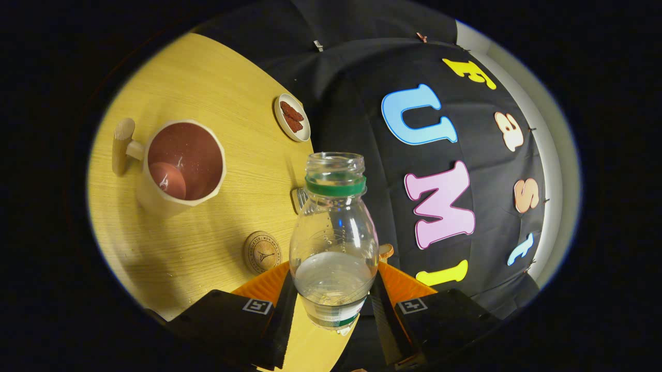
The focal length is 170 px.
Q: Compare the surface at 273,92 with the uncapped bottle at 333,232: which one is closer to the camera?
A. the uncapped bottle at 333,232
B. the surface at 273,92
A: A
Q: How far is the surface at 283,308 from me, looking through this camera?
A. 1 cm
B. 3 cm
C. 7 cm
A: C
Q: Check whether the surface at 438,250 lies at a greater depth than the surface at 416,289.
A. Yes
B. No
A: A
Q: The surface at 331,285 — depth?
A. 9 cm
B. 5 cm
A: A
